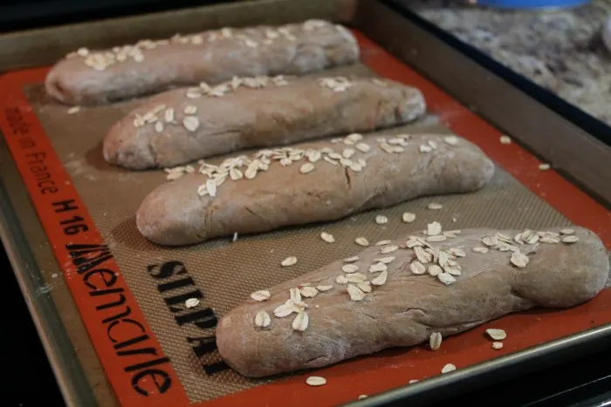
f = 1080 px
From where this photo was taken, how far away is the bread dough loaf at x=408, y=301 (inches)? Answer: approx. 25.0 inches
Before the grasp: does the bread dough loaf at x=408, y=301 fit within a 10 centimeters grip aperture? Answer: yes
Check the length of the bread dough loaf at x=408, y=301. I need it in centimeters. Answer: approx. 23.5 centimeters
